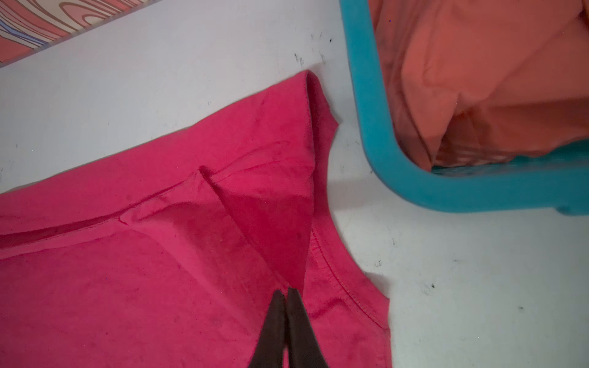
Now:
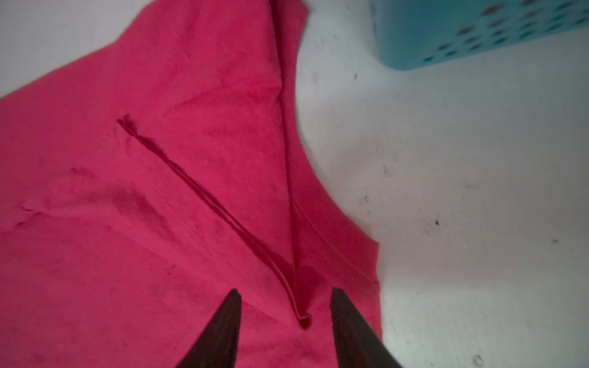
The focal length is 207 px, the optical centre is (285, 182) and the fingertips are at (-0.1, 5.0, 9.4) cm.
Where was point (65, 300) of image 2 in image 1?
[137, 322]
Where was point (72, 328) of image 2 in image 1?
[141, 347]
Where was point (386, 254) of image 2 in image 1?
[395, 307]
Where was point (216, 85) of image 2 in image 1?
[269, 161]
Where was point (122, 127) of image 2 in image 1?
[200, 173]
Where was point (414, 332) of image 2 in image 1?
out of view
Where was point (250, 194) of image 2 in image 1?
[280, 237]
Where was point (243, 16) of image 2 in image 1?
[292, 120]
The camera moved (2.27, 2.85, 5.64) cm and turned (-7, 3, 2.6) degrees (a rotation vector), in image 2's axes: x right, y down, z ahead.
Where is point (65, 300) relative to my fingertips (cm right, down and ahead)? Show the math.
Match in image 1: (137, 322)
Lens distortion: small
Corrected for the turn = (137, 322) rotated by (7, -3, -2.6) degrees = (138, 298)
Shift in x = 138 − 65 = 73 px
Pixels from centre = 138 − 285 = -147 px
Depth = (focal length × move right − pixels from centre × move ahead) / shift = (207 × 2.27 − (-147) × 5.64) / 73 = (469.89 − (-829.08)) / 73 = 1298.97 / 73 = 17.8 cm
Right of the camera ≈ -19.0 cm
Down from the camera ≈ 9.6 cm
Offset = (right, down, depth) − fingertips = (-19.0, 9.6, 17.8) − (-0.1, 5.0, 9.4) = (-18.9, 4.6, 8.4) cm
Would the fingertips close on that exact spot? no
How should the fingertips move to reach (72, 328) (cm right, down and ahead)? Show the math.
Match in image 1: (141, 347)
Lens distortion: small
Corrected for the turn = (141, 347) rotated by (7, -3, -2.6) degrees = (145, 320)
Shift in x = 145 − 72 = 73 px
Pixels from centre = 145 − 285 = -140 px
Depth = (focal length × move right − pixels from centre × move ahead) / shift = (207 × 2.27 − (-140) × 5.64) / 73 = (469.89 − (-789.6)) / 73 = 1259.49 / 73 = 17.3 cm
Right of the camera ≈ -17.8 cm
Down from the camera ≈ 11.5 cm
Offset = (right, down, depth) − fingertips = (-17.8, 11.5, 17.3) − (-0.1, 5.0, 9.4) = (-17.7, 6.5, 7.9) cm
Would the fingertips close on that exact spot? no
